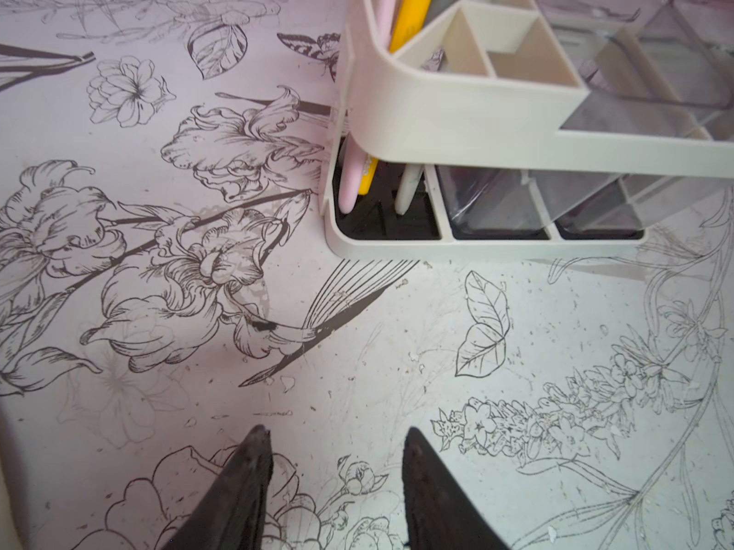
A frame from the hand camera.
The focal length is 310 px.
From where this photo was taken, how far away is the spot at pixel (447, 374)?
Answer:
18.0 cm
what depth is the spot at pixel (493, 358) at
Answer:
19.1 cm
Is it the spot at pixel (187, 485) or the spot at pixel (640, 421) that's closer to the camera?
Answer:
The spot at pixel (187, 485)
camera to the spot at pixel (207, 427) distance pls
Answer:
14.1 cm
What's the depth of the spot at pixel (698, 168) in this frame?
Answer:
15.3 cm
How far are the spot at pixel (547, 306) and the spot at pixel (447, 374) from each other?
Answer:
8.8 cm
In three-dimensional space, how far apart are the spot at pixel (187, 485) and the spot at pixel (698, 168)?
Answer:
26.5 cm
